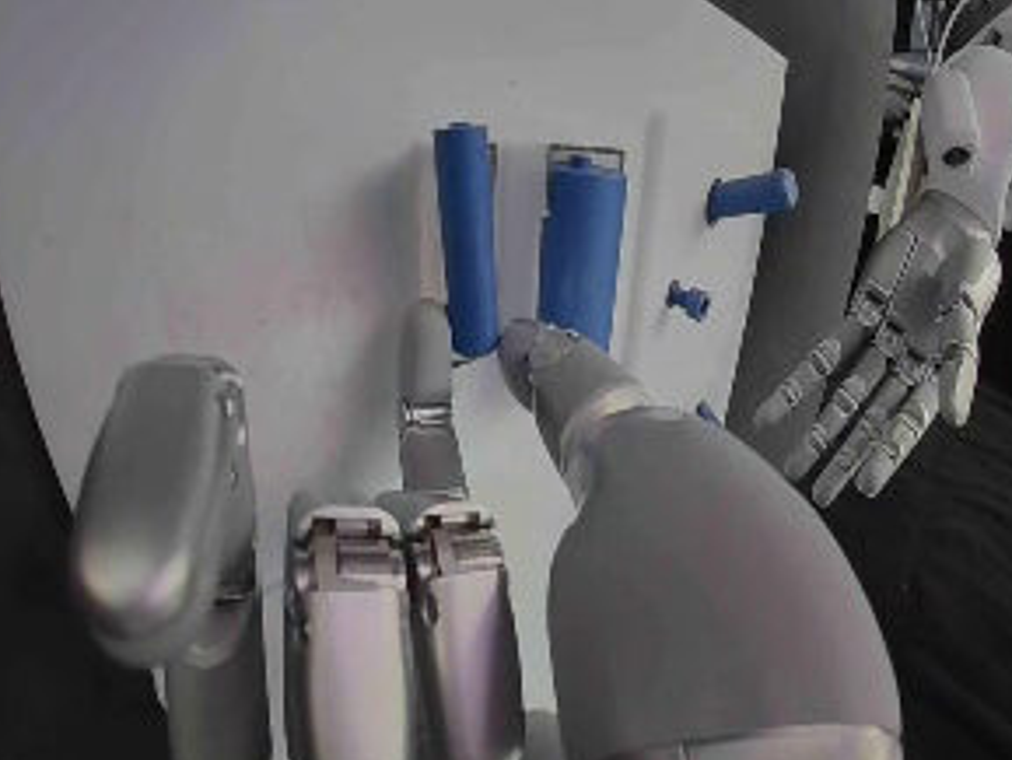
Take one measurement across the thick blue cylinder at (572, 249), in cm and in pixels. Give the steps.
Physical span ≈ 2.4 cm
Endpoints: (544, 247), (618, 254)
Span in the image = √((618 − 544)² + (254 − 247)²) = 74 px
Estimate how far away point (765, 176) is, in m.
0.20
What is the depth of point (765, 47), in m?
0.23
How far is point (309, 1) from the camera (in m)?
0.09
